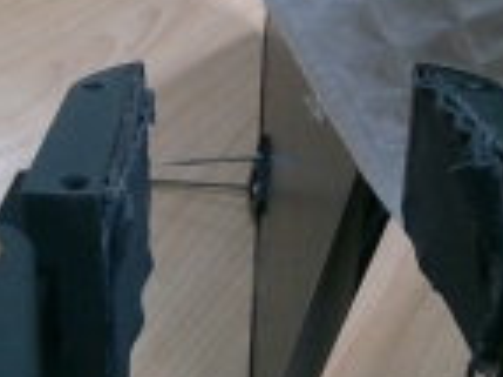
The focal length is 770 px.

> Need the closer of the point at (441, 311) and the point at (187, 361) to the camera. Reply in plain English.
Going with the point at (187, 361).
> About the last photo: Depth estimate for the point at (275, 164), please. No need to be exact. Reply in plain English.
38 centimetres, roughly.
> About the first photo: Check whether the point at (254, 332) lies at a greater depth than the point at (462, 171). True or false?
True
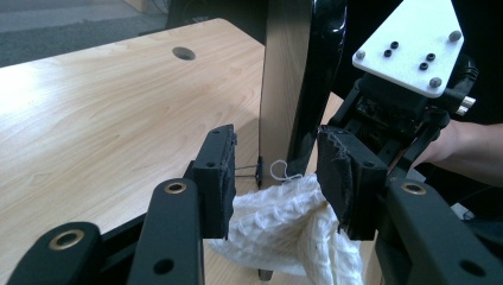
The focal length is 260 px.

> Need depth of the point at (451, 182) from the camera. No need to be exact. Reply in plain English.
54 centimetres, roughly.
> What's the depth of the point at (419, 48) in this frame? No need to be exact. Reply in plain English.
Maybe 15 centimetres.
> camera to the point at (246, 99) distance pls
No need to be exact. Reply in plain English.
Its depth is about 52 centimetres.
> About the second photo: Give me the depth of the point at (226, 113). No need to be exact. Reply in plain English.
Estimated at 47 centimetres.
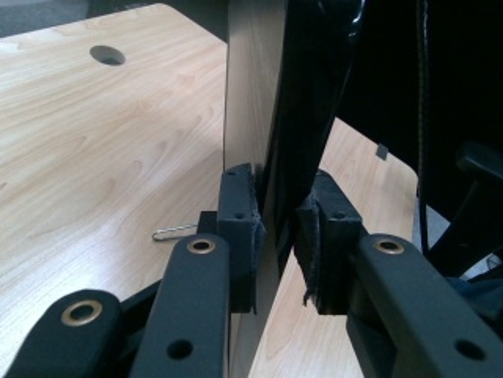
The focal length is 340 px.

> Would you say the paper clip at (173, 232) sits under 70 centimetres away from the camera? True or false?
True
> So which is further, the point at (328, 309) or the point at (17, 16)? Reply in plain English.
The point at (17, 16).
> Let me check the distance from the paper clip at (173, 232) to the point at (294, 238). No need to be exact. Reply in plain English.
Best guess: 26 centimetres.
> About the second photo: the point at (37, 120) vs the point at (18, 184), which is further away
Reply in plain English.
The point at (37, 120), I'd say.
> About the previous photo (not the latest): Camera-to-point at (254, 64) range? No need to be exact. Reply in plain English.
Maybe 62 centimetres.
